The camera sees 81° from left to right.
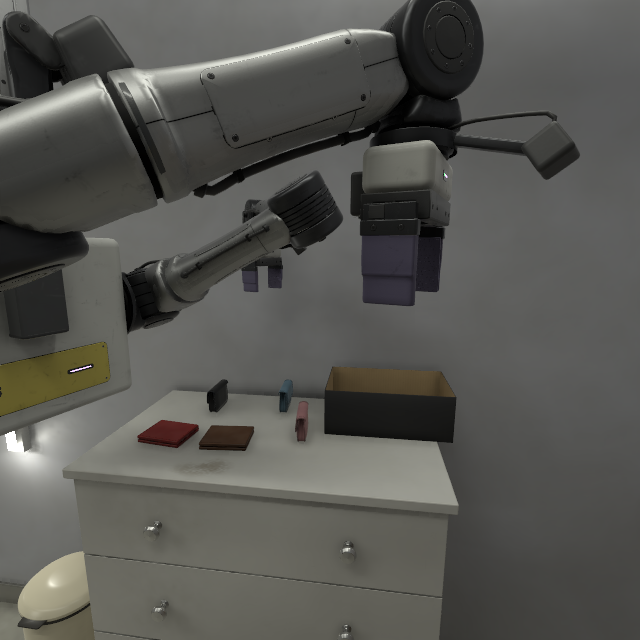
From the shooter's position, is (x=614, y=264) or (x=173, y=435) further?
(x=614, y=264)

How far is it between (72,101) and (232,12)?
3.552 ft

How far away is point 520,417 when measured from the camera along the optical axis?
1.093 meters

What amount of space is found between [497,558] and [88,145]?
1477 mm

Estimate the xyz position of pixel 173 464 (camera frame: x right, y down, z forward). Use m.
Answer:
(-0.314, 0.309, 0.796)

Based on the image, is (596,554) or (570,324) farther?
(596,554)

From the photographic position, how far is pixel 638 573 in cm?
113.3

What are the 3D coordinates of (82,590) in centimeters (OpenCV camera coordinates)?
(-72.5, 82.6, 113.6)

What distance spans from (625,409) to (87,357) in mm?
1331

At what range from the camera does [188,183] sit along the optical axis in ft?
0.746

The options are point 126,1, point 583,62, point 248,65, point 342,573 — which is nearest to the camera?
point 248,65

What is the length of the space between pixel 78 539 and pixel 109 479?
93.6cm

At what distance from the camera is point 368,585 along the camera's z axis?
2.441ft

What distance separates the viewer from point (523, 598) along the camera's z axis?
1.200m

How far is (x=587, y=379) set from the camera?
41.24 inches

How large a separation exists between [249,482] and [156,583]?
34.6 centimetres

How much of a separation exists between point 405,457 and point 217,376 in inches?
25.63

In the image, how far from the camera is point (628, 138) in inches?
36.52

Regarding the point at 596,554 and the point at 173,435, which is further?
the point at 596,554

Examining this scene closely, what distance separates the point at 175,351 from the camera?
120.1 cm

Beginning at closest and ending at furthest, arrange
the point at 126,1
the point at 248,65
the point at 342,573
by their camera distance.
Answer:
the point at 248,65, the point at 342,573, the point at 126,1

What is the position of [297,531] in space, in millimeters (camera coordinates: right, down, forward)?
(-45, 423, 743)

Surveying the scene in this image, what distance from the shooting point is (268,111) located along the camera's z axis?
0.231 m
